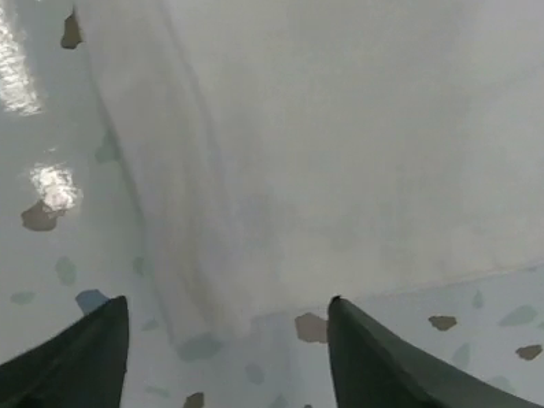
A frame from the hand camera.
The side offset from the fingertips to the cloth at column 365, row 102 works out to 0.05 meters right.
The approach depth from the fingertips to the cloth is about 0.07 meters.
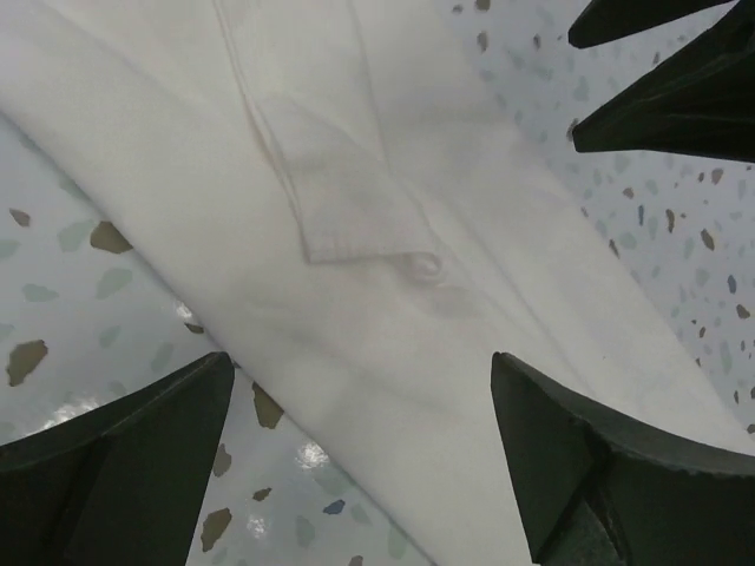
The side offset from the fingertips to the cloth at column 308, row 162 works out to 0.03 meters left.
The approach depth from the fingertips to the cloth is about 0.13 meters.
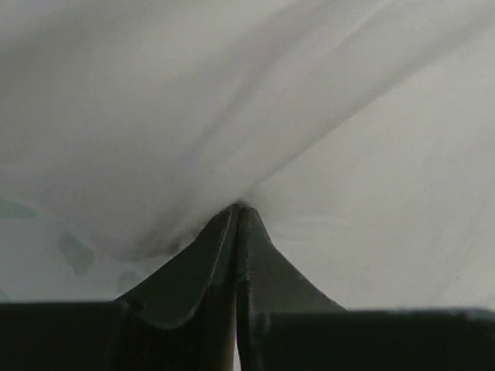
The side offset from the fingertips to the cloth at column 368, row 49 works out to 0.04 meters right.
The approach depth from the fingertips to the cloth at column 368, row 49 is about 0.04 meters.
